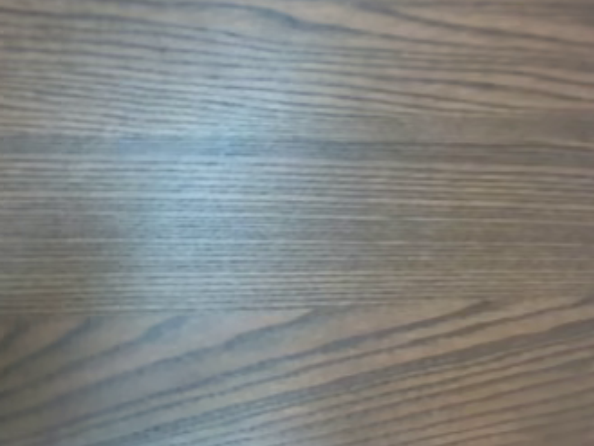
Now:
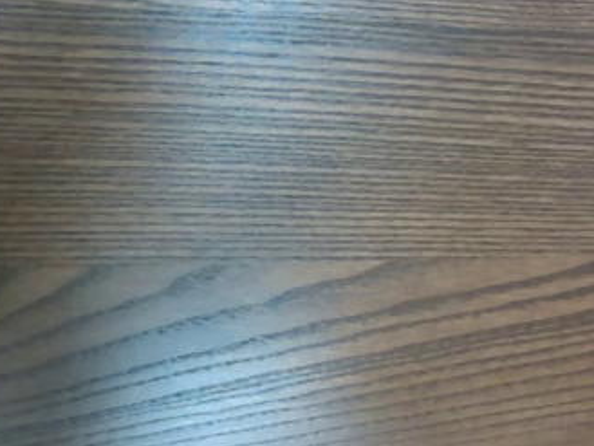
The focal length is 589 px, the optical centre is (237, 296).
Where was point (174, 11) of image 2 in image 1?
[143, 137]
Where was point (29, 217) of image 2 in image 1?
[40, 282]
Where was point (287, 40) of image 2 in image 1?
[222, 153]
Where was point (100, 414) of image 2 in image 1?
out of view
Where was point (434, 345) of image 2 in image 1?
[360, 378]
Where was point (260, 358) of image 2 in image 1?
[222, 393]
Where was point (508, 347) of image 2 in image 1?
[421, 378]
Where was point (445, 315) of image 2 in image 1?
[365, 352]
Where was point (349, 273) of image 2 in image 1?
[285, 319]
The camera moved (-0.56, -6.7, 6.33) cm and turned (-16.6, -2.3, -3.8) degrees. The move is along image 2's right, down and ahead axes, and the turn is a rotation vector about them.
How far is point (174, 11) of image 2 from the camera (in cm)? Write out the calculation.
In image 1: (143, 137)
Lens distortion: small
Without the rotation = (143, 137) rotated by (16.6, 2.3, 3.8) degrees = (174, -72)
Parallax in y = -72 − 11 = -83 px
Pixels from centre = -72 − 296 = -368 px
Depth = (focal length × move down − pixels from centre × move ahead) ÷ parallax = (589 × (-6.7) − (-368) × 6.33) ÷ (-83) = (-3946.3 − (-2329.44)) ÷ (-83) = -1616.86 ÷ (-83) = 19.5 cm
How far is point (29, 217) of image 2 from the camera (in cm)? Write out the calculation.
In image 1: (40, 282)
Lens distortion: small
Without the rotation = (40, 282) rotated by (16.6, 2.3, 3.8) degrees = (64, 93)
Parallax in y = 93 − 217 = -124 px
Pixels from centre = 93 − 296 = -203 px
Depth = (focal length × move down − pixels from centre × move ahead) ÷ parallax = (589 × (-6.7) − (-203) × 6.33) ÷ (-124) = (-3946.3 − (-1284.99)) ÷ (-124) = -2661.31 ÷ (-124) = 21.5 cm
